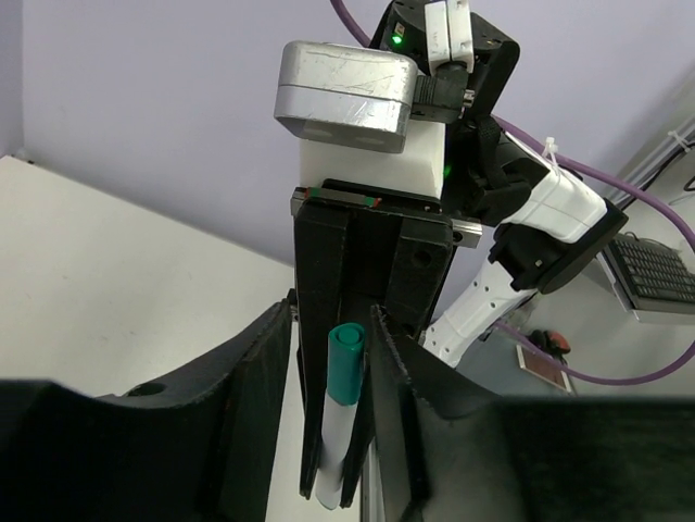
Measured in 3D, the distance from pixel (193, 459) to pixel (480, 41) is 21.2 cm.
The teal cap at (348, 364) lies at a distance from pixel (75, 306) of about 59.9 cm.
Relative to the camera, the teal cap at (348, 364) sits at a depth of 14.0 cm.
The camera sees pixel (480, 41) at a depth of 20.1 cm.
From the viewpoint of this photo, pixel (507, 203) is 27.8 cm away.
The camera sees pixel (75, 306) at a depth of 59.8 cm.
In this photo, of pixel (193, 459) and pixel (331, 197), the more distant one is pixel (331, 197).
